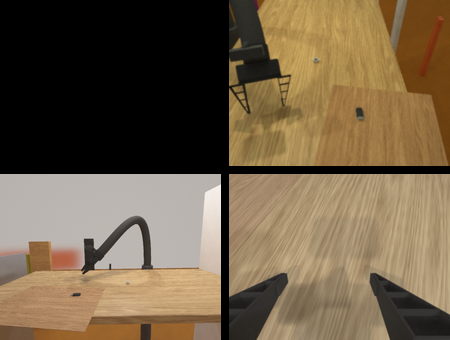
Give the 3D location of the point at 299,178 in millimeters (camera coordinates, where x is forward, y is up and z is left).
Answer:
(255, 143, 72)

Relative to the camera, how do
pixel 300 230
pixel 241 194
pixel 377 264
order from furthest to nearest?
pixel 241 194 > pixel 300 230 > pixel 377 264

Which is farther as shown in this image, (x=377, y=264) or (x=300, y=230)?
(x=300, y=230)

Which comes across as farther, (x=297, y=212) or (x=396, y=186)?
(x=396, y=186)

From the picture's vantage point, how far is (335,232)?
0.205 m

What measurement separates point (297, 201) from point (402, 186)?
18.1 cm

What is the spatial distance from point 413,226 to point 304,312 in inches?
7.48

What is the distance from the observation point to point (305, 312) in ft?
0.525

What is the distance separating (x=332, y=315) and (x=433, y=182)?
273mm

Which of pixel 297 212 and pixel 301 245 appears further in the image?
pixel 297 212

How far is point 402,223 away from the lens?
0.209 meters

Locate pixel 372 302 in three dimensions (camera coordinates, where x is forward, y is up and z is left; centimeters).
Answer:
(16.3, -5.3, -3.8)

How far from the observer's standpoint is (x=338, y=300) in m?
0.165

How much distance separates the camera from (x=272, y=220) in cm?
21.6

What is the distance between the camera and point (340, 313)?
159 mm

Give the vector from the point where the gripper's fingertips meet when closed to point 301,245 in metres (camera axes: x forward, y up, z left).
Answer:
(0.062, 0.036, 0.043)

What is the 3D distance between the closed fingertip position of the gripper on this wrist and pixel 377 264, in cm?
7.8

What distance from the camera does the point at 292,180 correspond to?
251mm

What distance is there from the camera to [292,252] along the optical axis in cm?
19.2

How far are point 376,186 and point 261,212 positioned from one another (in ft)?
0.640

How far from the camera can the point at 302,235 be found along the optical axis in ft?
0.666

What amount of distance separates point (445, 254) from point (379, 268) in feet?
0.306

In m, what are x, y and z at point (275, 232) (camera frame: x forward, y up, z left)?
(0.206, 0.035, 0.093)

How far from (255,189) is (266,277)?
0.165 m

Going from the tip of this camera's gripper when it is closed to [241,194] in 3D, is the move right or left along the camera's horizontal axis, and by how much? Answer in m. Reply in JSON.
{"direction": "left", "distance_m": 0.157}

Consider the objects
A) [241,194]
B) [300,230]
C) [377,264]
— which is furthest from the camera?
[241,194]
